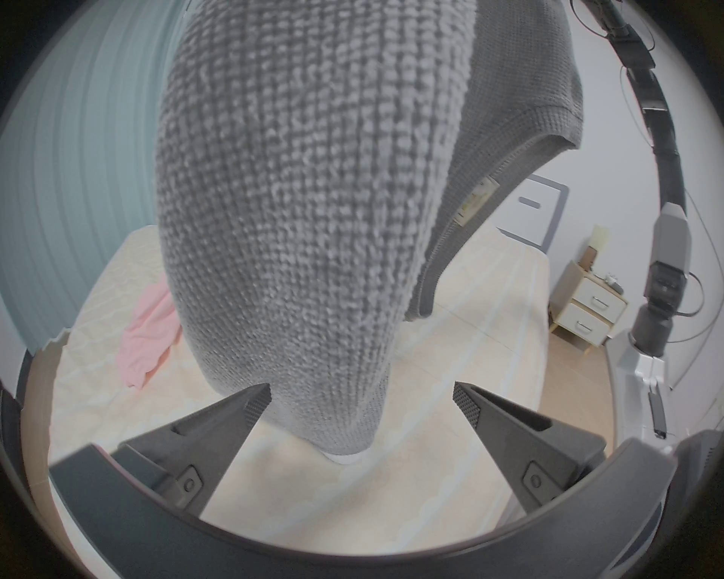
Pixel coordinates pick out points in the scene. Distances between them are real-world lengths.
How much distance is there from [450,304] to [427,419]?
0.24 m

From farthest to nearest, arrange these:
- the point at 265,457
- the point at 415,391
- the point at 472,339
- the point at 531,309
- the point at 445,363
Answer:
the point at 531,309 → the point at 472,339 → the point at 445,363 → the point at 415,391 → the point at 265,457

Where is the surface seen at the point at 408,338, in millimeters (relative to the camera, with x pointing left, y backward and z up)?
(-74, -290, -76)

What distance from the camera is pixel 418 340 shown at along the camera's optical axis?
28.8cm

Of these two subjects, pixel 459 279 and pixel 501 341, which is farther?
pixel 459 279

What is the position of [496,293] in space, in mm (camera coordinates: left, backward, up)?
(-339, -430, -11)

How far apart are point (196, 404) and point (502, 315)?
1.755 ft

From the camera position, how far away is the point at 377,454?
0.15 metres

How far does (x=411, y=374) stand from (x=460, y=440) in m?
0.10

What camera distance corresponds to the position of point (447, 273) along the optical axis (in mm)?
465

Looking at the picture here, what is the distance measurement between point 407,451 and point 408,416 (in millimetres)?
40

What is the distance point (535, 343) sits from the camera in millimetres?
308

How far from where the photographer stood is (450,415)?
0.19 m

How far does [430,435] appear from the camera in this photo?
171 mm

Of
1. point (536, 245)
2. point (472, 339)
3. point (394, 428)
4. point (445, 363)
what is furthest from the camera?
point (536, 245)

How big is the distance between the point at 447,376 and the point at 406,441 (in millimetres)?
107

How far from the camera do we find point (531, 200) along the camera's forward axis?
0.92m

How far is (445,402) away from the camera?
0.670 ft

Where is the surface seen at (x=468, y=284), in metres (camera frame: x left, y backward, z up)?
(-0.265, -0.443, 0.011)

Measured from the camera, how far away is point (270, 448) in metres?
0.14

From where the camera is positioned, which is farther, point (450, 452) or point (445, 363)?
point (445, 363)

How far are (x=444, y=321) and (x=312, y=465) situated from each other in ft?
0.96

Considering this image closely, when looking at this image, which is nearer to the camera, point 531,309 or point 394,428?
point 394,428
